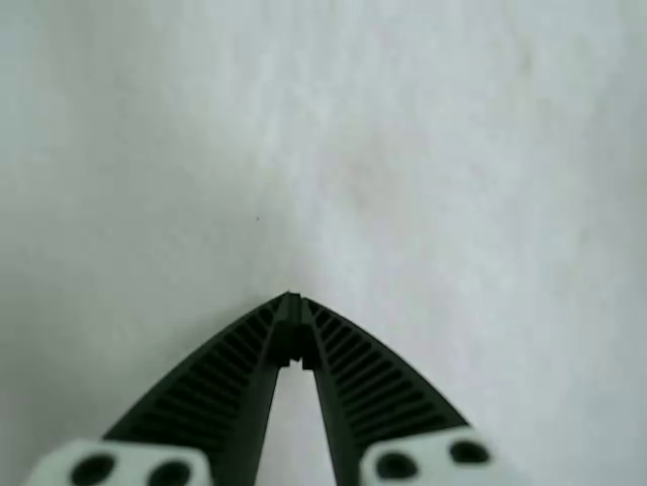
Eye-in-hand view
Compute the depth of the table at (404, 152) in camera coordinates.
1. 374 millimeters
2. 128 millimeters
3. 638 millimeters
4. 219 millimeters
2
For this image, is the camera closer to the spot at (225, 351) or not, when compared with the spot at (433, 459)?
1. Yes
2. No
2
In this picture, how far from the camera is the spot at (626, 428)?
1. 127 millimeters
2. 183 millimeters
1
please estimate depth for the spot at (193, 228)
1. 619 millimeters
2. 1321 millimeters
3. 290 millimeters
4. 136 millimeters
4
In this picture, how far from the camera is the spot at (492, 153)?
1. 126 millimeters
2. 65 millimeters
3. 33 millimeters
1
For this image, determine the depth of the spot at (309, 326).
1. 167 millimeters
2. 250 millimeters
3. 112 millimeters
3
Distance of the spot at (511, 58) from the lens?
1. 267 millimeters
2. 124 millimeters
2
